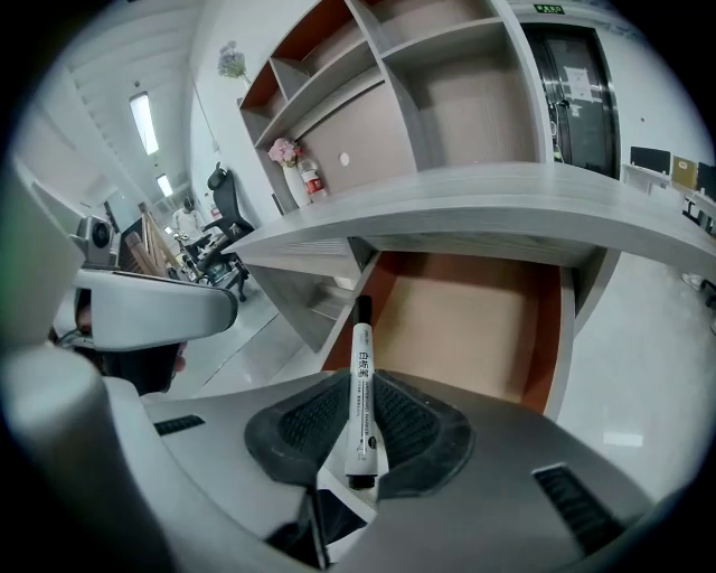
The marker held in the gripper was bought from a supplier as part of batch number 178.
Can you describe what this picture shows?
A gripper holds a white marker with a black cap in front of an open, empty drawer under a grey desk with shelves, in a bright room with an office chair in the background.
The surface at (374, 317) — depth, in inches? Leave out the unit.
8
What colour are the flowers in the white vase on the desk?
Pink
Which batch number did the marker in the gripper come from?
Batch 178
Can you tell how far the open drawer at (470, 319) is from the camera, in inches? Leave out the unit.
6
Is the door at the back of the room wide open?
No, it's closed.
